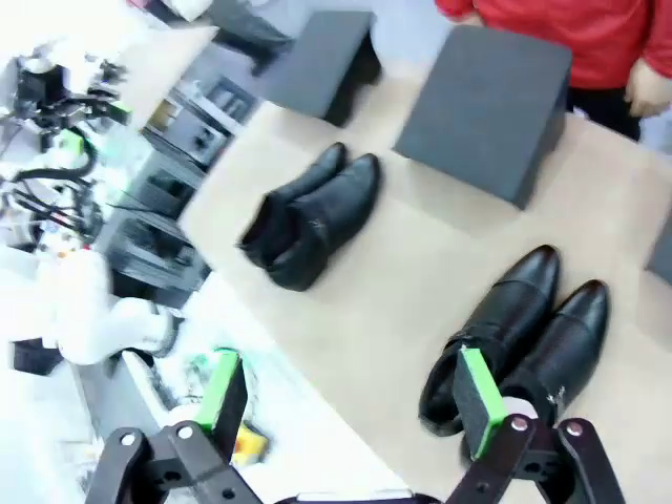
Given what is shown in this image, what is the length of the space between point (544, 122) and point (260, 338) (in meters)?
0.702

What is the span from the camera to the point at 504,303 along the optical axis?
410 mm

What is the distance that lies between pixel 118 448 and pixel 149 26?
4887mm

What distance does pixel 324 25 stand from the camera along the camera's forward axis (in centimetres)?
70.4

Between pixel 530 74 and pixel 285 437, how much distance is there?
776mm

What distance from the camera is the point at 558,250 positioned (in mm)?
446

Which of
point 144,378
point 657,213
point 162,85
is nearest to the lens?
point 657,213

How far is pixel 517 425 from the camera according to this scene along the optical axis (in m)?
0.095

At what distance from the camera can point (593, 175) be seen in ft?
1.465

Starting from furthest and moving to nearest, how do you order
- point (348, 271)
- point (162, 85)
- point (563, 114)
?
point (162, 85) → point (348, 271) → point (563, 114)

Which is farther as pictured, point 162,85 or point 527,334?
point 162,85

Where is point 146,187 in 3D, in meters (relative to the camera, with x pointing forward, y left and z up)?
(1.787, 0.988, 0.375)

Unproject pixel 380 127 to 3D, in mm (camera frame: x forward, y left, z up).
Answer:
(679, -82, 246)

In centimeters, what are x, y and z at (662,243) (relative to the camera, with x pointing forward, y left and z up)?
(31.7, -36.8, 1.9)

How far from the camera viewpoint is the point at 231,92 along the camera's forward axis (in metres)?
2.387

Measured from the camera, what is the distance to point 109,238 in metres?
1.549

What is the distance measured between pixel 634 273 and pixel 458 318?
0.821ft

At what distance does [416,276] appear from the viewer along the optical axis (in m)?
0.545

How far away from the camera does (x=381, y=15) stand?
2.279m

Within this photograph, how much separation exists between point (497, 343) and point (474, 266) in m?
0.155

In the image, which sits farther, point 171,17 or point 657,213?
point 171,17

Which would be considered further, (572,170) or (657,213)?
(572,170)

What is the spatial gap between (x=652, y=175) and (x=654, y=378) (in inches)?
10.97
